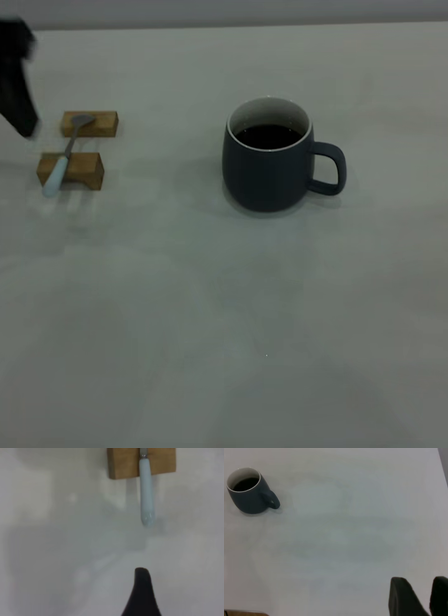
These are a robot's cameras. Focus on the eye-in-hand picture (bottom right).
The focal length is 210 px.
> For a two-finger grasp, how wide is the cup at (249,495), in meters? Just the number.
0.096
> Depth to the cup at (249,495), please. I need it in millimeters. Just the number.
504
